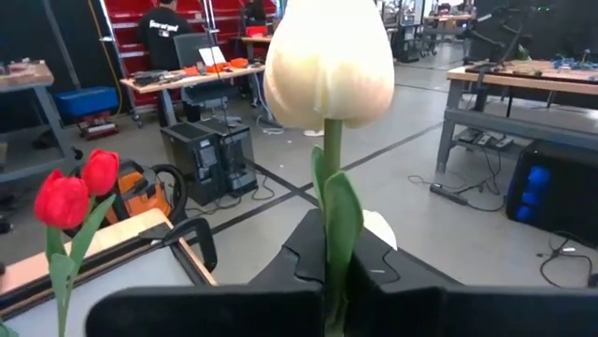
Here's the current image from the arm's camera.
Query: depth of the cream tulip at <327, 65>
Result: 0.08m
Query: depth of point <412, 58>
Result: 6.19m
Query: depth of point <490, 47>
Result: 2.33m
